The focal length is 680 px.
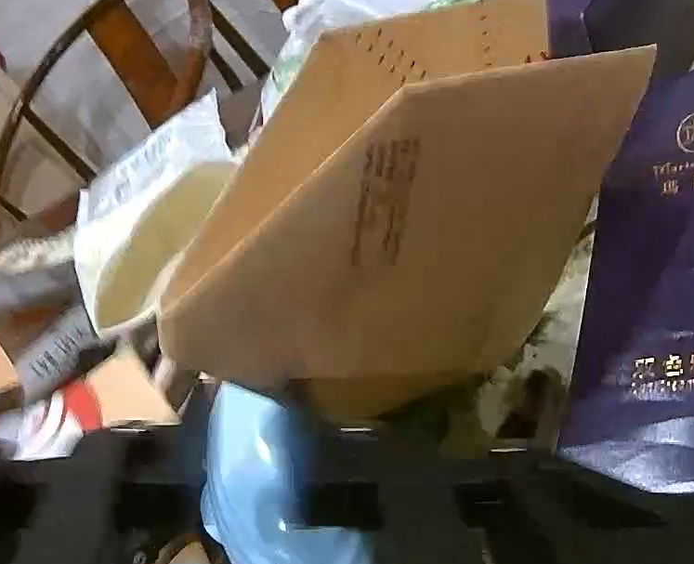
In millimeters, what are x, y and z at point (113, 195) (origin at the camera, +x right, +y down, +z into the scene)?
(-184, -68, 527)

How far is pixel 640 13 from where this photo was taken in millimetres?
204

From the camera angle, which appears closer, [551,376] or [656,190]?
[656,190]

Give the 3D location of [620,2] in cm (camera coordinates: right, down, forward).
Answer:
(9.0, -8.6, 19.7)

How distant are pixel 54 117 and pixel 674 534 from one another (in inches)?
65.43

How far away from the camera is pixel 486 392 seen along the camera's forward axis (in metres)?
0.20

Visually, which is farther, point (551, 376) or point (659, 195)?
point (551, 376)

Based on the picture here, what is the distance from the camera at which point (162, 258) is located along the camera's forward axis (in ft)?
0.87

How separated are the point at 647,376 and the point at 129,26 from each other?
139.7 centimetres

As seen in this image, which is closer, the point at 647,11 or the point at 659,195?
the point at 659,195

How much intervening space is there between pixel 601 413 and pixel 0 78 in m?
1.62

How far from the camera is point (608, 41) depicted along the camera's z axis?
0.636 feet

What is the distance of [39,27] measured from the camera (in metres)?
1.45

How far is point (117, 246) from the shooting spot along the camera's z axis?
26.3 cm

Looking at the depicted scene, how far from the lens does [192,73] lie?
38.44 inches

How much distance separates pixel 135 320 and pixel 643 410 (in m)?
0.19

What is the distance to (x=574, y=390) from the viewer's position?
139 millimetres
